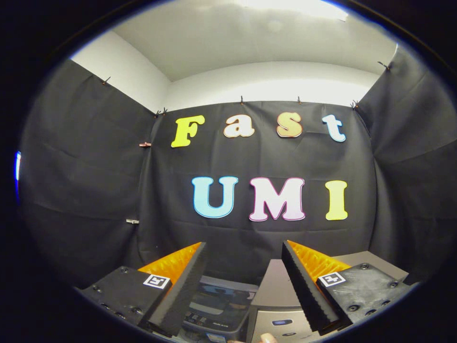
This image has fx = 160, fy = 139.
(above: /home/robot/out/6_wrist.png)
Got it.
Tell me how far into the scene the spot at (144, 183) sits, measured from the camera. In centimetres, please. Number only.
114.8
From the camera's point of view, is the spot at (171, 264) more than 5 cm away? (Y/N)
Y
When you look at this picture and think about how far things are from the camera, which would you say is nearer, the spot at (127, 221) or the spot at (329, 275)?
spot at (329, 275)
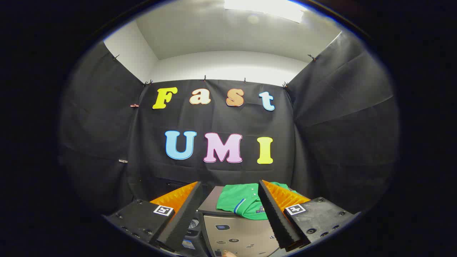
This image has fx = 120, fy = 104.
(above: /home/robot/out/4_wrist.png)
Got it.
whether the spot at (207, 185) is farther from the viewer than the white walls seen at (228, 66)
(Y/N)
N
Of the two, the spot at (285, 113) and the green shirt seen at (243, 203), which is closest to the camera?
green shirt seen at (243, 203)
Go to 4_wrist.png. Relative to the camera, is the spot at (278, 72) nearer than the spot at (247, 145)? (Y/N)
N
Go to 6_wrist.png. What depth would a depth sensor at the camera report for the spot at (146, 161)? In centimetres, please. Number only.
122.5
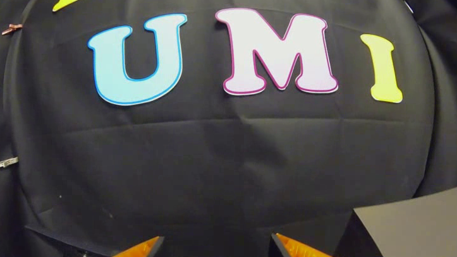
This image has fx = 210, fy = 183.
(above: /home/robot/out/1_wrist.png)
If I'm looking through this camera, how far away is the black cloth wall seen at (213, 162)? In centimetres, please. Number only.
57.3
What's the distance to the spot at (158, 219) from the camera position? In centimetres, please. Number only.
58.3
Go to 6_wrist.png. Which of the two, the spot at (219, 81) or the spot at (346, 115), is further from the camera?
spot at (219, 81)
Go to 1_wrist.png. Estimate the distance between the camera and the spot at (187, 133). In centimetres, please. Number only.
56.4
